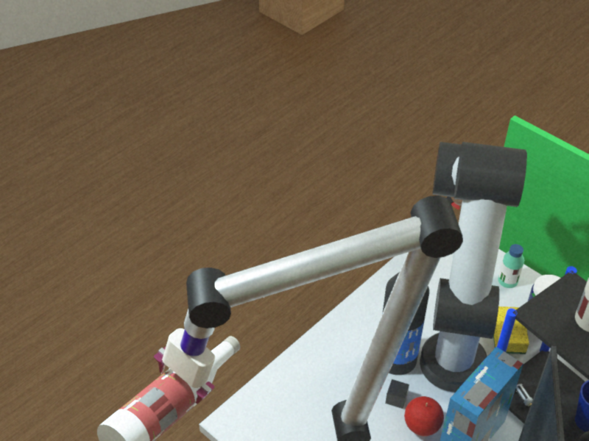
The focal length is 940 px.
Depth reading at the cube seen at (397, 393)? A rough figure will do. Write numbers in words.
six feet
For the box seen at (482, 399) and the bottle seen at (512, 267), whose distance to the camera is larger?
the bottle
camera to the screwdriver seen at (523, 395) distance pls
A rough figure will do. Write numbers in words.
six feet
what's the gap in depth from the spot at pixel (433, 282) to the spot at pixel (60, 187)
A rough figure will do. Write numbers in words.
four feet
